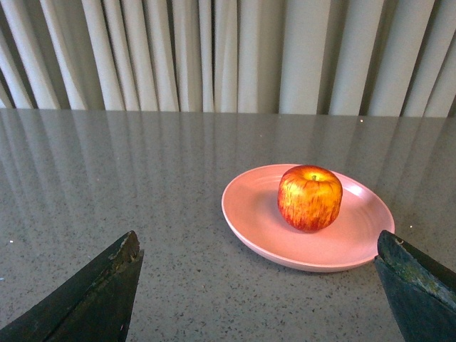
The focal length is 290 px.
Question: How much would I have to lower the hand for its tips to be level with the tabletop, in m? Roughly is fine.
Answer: I'd estimate 0.15 m.

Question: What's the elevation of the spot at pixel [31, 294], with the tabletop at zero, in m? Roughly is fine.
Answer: It's 0.00 m up.

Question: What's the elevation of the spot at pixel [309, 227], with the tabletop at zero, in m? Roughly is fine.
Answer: Its height is 0.02 m.

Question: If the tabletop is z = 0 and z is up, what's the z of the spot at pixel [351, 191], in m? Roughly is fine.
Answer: Its height is 0.02 m.

